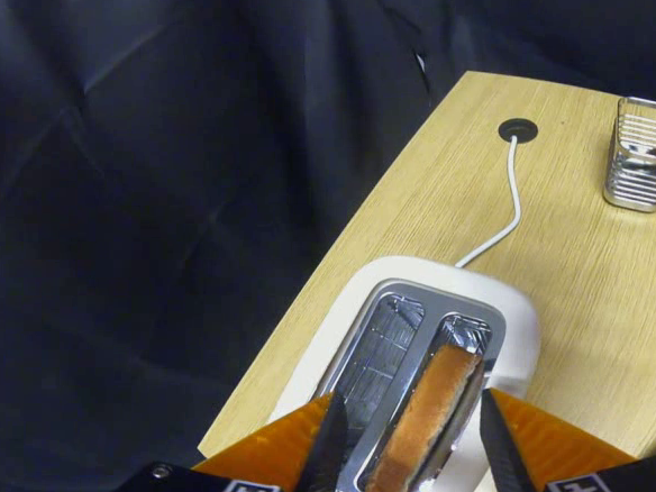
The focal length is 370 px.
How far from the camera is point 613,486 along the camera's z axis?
0.153 feet

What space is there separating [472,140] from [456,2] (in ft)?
1.623

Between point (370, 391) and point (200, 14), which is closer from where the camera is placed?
point (370, 391)

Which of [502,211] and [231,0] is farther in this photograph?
[231,0]

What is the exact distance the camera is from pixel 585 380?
10.01 inches

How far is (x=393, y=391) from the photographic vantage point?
7.17 inches

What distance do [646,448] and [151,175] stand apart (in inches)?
33.31

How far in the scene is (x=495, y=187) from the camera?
0.413 m

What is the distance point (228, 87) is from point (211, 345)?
645mm

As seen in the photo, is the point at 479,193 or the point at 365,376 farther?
the point at 479,193

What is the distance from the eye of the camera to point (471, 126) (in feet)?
1.594

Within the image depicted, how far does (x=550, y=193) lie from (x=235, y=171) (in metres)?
0.619

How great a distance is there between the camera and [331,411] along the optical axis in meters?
0.130

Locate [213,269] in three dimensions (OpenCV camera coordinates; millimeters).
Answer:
(-258, 57, 799)

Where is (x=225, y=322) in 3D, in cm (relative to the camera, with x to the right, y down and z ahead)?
(-25.1, 20.5, 84.0)

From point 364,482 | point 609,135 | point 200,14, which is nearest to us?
point 364,482

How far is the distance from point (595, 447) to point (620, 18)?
2.302ft

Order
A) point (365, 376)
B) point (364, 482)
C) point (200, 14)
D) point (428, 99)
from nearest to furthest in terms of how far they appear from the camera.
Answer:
point (364, 482) < point (365, 376) < point (200, 14) < point (428, 99)

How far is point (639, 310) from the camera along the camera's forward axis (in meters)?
0.256

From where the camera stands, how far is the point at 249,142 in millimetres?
765

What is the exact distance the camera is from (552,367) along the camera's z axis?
10.97 inches

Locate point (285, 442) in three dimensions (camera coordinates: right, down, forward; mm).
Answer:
(-18, 73, 106)

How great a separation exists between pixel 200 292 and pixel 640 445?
2.675 ft
